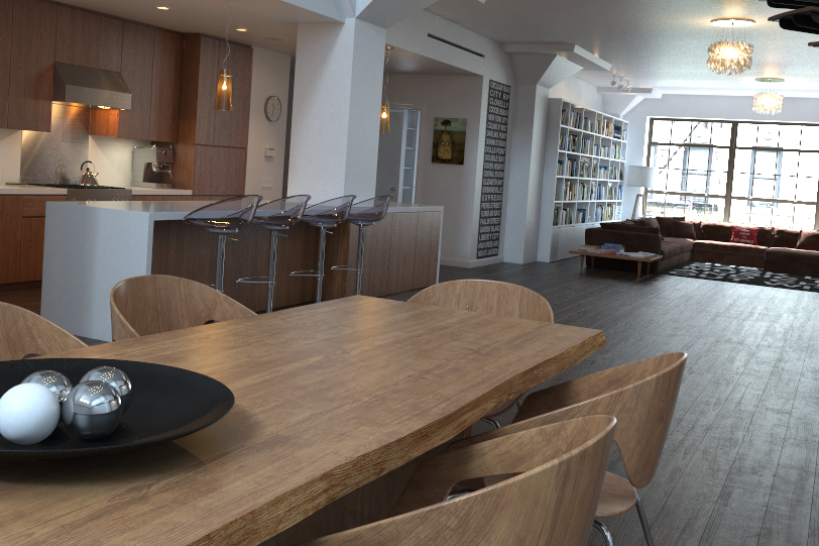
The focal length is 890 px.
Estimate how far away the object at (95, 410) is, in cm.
151.1
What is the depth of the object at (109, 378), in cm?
161.2
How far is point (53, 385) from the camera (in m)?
1.526
